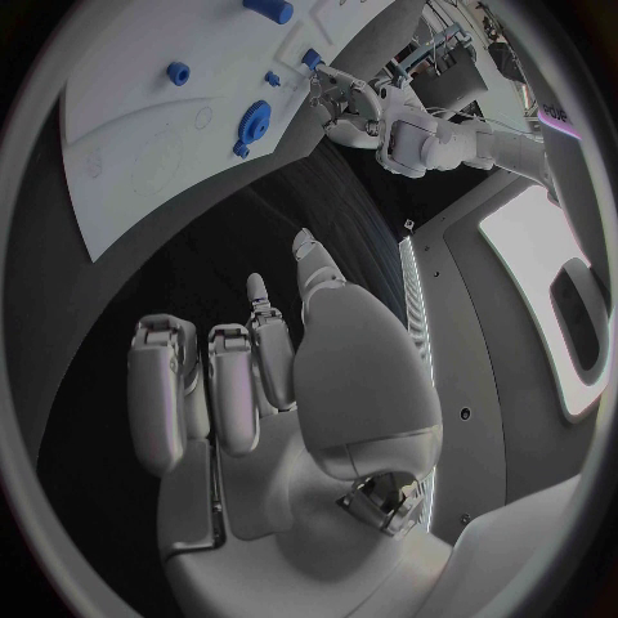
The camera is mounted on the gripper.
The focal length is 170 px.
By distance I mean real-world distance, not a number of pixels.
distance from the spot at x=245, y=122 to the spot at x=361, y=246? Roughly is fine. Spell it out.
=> One hundred fifty-two centimetres
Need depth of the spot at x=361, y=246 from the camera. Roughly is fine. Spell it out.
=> One hundred fifty-four centimetres
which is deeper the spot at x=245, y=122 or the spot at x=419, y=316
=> The spot at x=419, y=316
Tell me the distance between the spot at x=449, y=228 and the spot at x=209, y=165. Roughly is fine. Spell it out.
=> Two hundred ninety-four centimetres
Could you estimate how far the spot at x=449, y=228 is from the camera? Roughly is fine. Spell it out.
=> One hundred ninety-one centimetres
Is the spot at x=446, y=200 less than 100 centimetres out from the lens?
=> No
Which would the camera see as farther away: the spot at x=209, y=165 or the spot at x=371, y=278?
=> The spot at x=371, y=278
